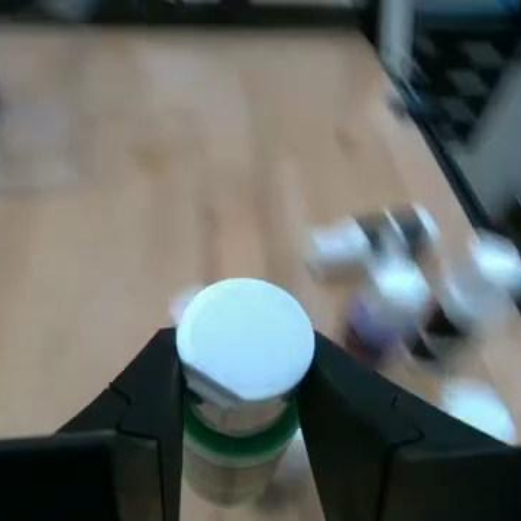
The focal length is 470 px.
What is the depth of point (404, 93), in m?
0.549
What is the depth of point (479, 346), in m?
0.322
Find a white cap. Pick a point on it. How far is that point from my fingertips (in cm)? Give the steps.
Where the fingertips would meet: at (241, 347), depth ≈ 11.0 cm
White cap: at (246, 340), depth ≈ 8.8 cm
Ahead = object depth − fingertip depth = 8.8 − 11.0 = -2.2 cm
Right of the fingertips ≈ -0.1 cm
Down from the fingertips ≈ -0.5 cm
Distance = √(ahead² + right² + down²) = √((-2.2)² + (-0.1)² + (-0.5)²) = 2.3 cm
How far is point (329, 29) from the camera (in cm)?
66.0
